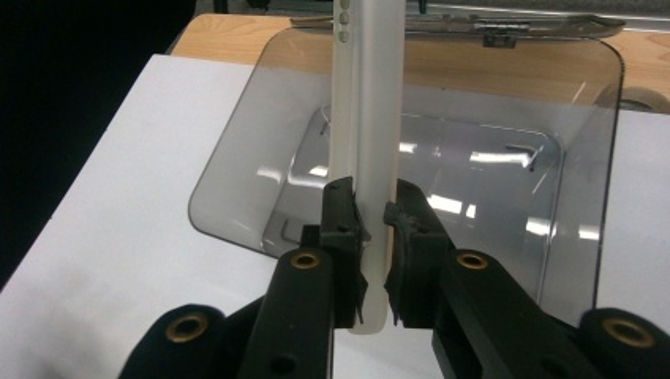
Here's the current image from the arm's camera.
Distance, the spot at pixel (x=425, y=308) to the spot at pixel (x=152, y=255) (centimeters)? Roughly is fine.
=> 34 cm
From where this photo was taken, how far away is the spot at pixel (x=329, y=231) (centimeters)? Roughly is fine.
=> 8 cm
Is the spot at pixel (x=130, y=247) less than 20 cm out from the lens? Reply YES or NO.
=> NO
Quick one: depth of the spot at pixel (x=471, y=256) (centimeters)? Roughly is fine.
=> 7 cm
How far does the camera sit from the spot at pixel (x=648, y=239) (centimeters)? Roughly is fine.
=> 23 cm
